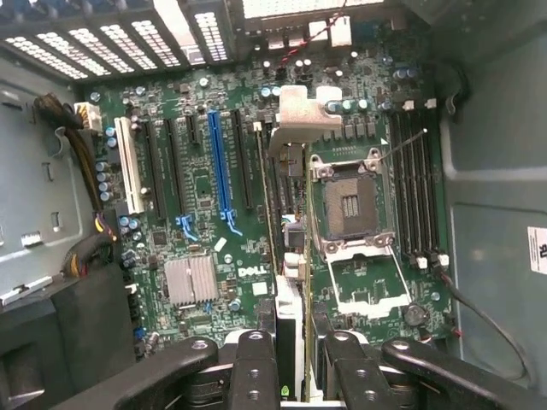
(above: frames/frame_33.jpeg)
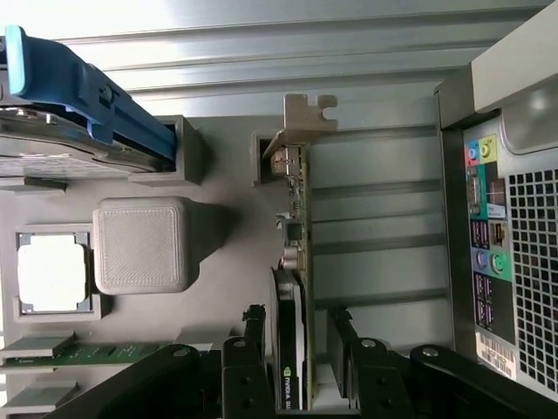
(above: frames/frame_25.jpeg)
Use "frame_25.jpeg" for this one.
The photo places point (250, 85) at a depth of 24.5 centimetres.
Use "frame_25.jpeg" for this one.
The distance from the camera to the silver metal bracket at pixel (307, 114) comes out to 12.1 centimetres.
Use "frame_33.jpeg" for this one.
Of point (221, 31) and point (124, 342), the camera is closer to point (221, 31).
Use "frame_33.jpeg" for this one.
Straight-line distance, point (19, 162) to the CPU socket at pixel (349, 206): 26.3 centimetres.
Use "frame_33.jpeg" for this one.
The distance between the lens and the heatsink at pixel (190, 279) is 31.2 centimetres.
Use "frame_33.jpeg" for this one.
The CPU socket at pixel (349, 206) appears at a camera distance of 31.7 centimetres.
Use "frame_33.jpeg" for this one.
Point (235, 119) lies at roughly 29.9 centimetres from the camera.
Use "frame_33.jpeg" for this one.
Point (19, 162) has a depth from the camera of 22.5 centimetres.
